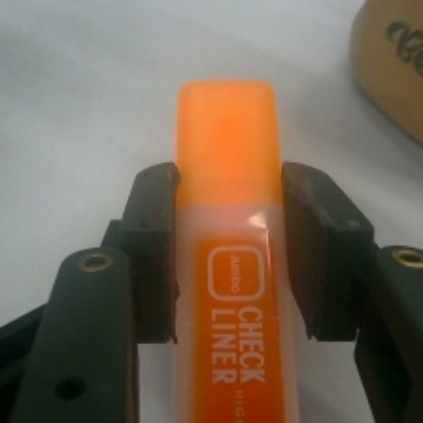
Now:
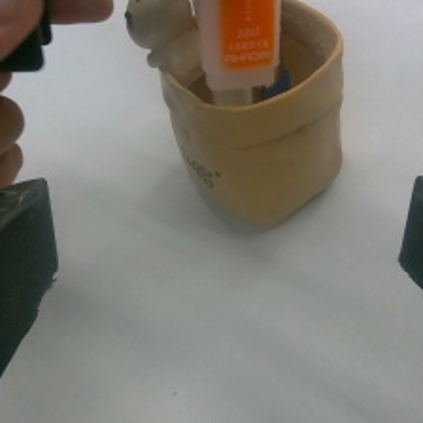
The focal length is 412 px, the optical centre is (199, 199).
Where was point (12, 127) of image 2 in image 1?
out of view
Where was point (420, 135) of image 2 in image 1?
out of view
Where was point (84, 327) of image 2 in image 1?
hidden
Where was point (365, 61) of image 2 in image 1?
out of view
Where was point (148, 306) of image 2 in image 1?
hidden
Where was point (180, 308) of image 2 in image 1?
hidden
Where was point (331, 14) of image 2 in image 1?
out of view
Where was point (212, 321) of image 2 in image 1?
out of view
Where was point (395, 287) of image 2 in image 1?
out of view
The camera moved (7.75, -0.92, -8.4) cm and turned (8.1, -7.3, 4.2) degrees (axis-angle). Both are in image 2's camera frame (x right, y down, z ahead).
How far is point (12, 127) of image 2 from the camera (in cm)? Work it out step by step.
Match in image 1: out of view, so can't triangulate
Estimated depth ~ 14.5 cm
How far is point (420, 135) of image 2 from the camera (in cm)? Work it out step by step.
Match in image 1: out of view, so can't triangulate
Estimated depth ~ 21.1 cm
